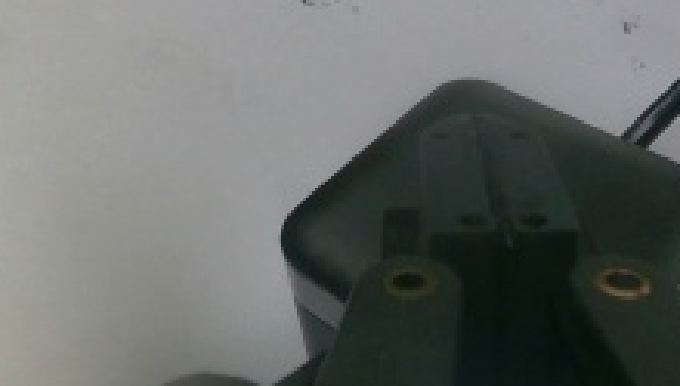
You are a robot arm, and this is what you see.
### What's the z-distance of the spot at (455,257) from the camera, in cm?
7.8 centimetres, roughly.

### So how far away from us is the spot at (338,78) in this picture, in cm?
Roughly 23.7 centimetres.

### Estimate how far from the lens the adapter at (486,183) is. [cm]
I'd estimate 8.6 centimetres.

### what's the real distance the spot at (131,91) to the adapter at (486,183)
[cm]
Somewhere around 18.6 centimetres.

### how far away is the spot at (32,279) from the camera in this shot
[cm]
Roughly 19.2 centimetres from the viewpoint.

